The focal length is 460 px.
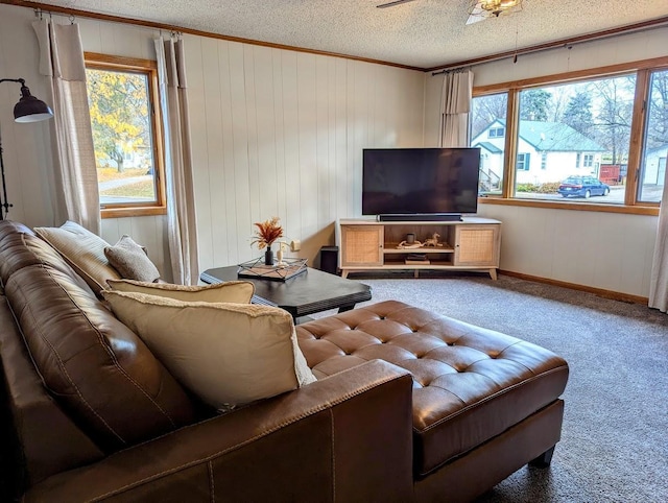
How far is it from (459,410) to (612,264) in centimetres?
357

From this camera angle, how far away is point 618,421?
2197 mm

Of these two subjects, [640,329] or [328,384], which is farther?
[640,329]

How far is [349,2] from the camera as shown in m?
3.26

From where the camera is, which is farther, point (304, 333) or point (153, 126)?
point (153, 126)

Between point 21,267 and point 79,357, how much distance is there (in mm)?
701

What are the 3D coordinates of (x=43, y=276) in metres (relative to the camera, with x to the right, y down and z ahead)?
(-0.78, 0.07, 1.23)

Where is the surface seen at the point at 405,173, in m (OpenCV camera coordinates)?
(0.79, -0.86, 5.04)

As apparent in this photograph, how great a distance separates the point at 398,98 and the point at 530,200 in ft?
6.47

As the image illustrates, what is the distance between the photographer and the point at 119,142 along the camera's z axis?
3814 millimetres

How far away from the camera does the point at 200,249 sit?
14.0 feet

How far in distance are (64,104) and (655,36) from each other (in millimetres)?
4724

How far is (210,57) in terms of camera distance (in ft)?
13.3

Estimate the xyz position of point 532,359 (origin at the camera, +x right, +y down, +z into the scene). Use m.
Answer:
(0.76, 0.41, 1.74)

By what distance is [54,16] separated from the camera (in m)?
3.34

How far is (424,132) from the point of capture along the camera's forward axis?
5801 mm

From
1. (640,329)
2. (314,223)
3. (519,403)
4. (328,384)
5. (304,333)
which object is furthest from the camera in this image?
(314,223)

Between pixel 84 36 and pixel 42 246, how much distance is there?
250 cm

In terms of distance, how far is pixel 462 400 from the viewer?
1451 mm

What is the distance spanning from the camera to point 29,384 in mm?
866

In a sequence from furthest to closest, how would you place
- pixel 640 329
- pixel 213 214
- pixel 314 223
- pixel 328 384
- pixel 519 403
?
pixel 314 223
pixel 213 214
pixel 640 329
pixel 519 403
pixel 328 384

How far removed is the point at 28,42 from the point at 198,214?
1.76 meters
